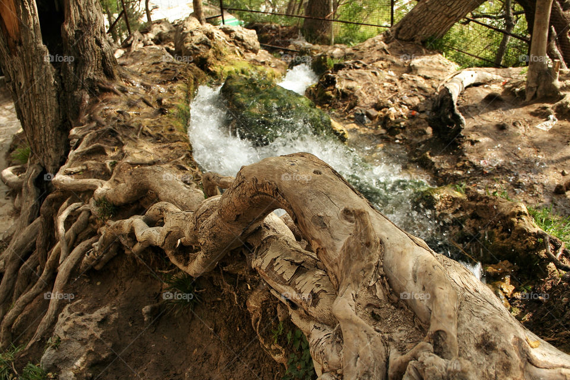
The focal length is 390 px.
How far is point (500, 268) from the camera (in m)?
4.055
